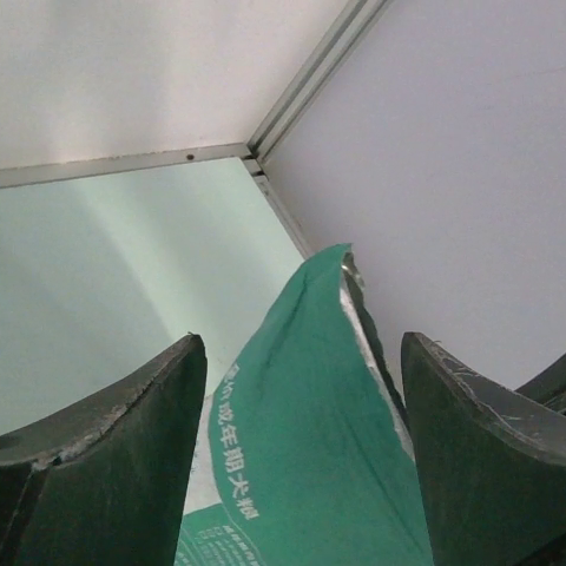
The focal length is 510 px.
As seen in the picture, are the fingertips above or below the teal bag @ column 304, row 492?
In the picture, the fingertips are above the teal bag @ column 304, row 492.

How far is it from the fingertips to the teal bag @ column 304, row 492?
Close to 2.6 inches.

